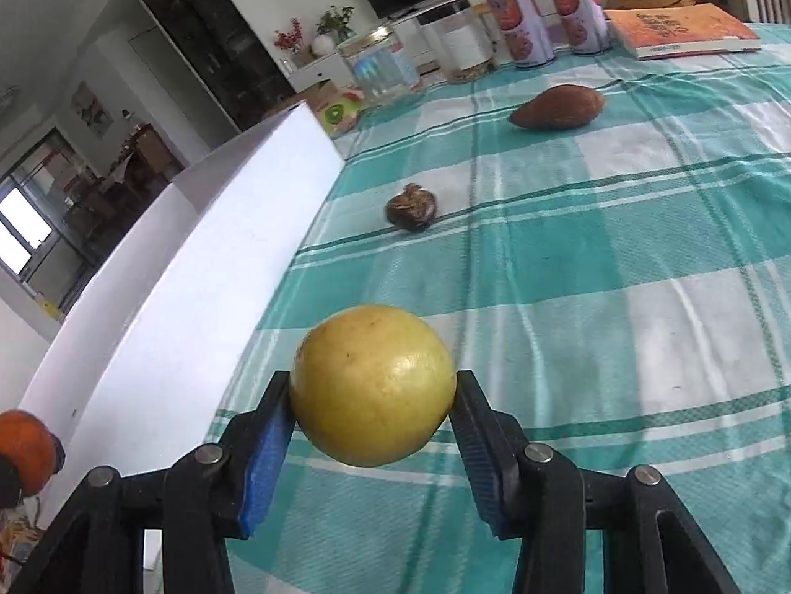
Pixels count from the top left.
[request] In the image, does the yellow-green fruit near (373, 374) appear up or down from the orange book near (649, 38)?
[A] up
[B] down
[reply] B
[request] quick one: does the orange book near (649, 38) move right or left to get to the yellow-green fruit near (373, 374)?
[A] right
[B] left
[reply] B
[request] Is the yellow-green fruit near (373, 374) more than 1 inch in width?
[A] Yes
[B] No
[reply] A
